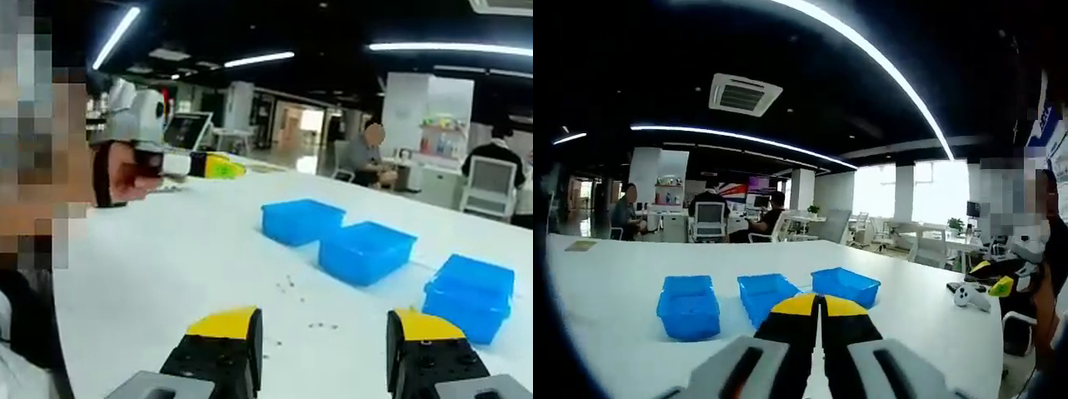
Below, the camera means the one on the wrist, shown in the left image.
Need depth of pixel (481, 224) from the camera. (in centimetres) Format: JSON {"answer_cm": 79.0}
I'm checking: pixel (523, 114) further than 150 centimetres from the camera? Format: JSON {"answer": true}
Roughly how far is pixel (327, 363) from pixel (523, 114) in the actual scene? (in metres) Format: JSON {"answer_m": 5.764}
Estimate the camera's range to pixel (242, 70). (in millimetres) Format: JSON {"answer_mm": 4949}
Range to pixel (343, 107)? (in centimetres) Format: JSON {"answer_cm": 462.8}
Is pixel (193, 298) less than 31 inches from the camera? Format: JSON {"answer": true}
